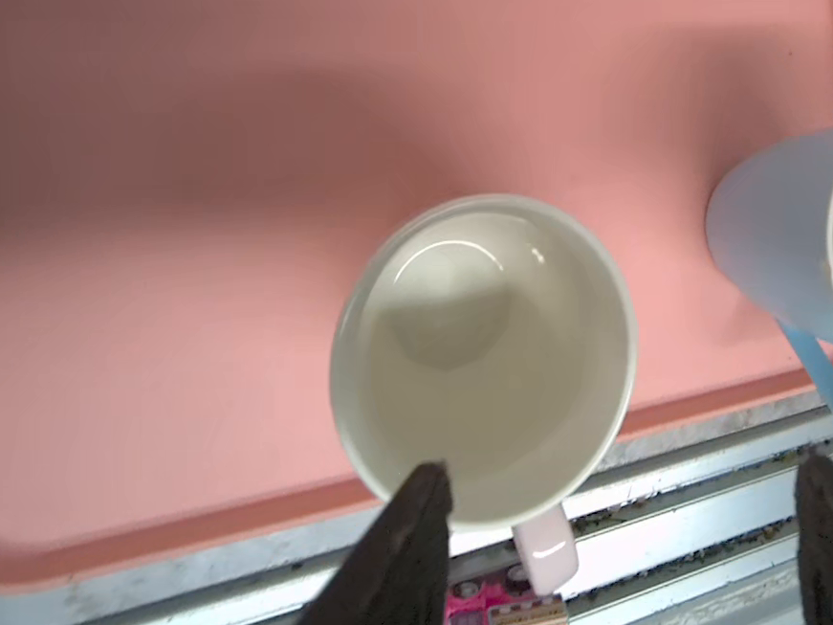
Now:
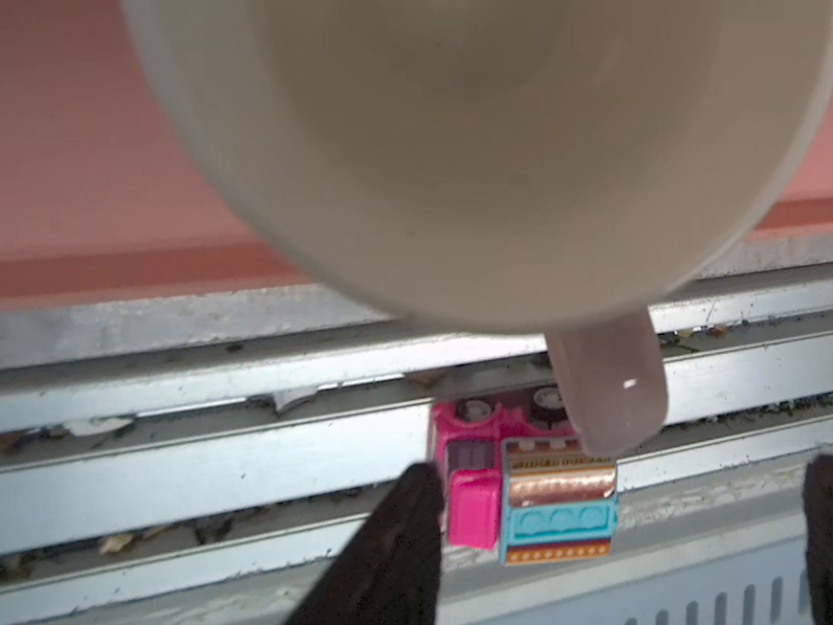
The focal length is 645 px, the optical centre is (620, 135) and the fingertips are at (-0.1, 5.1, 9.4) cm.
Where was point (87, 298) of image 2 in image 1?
[205, 545]
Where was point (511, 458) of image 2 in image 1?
[495, 620]
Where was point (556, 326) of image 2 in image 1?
[515, 520]
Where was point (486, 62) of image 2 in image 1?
[461, 347]
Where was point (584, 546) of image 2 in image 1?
out of view
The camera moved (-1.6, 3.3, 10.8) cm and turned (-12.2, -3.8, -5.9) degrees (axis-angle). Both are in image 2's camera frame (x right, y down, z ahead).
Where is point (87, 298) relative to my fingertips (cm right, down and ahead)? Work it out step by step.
Match in image 1: (205, 545)
Lens distortion: small
Corrected for the turn = (205, 545) rotated by (12.2, 3.8, 5.9) degrees = (270, 327)
Shift in x = 270 − 87 = 183 px
Pixels from centre = 270 − 620 = -350 px
Depth = (focal length × move right − pixels from centre × move ahead) ÷ shift = (645 × (-1.6) − (-350) × 10.8) ÷ 183 = (-1032 − (-3780)) ÷ 183 = 2748 ÷ 183 = 15.0 cm
Right of the camera ≈ -12.4 cm
Down from the camera ≈ 3.5 cm
From the fingertips = (right, down, depth) − fingertips = (-12.4, 3.5, 15.0) − (-0.1, 5.1, 9.4) = (-12.3, -1.6, 5.6) cm
Between the fingers? no
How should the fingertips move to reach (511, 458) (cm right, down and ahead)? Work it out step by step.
Match in image 1: (495, 620)
Lens distortion: small, but non-square pixels can throw off triangulation
Estimated depth ≈ 16.4 cm
Right of the camera ≈ -2.8 cm
Down from the camera ≈ 7.6 cm
From the fingertips = (right, down, depth) − fingertips = (-2.8, 7.6, 16.4) − (-0.1, 5.1, 9.4) = (-2.7, 2.5, 7.0) cm
Between the fingers? no
